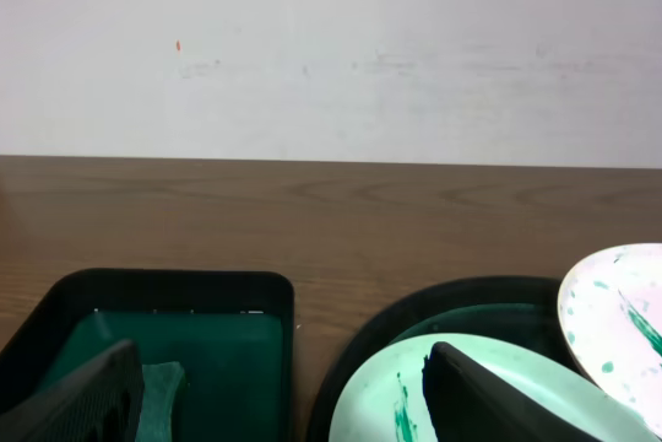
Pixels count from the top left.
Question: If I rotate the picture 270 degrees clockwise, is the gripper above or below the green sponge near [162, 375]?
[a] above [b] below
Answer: [a] above

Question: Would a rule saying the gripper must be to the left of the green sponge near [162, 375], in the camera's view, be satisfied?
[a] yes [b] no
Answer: [b] no

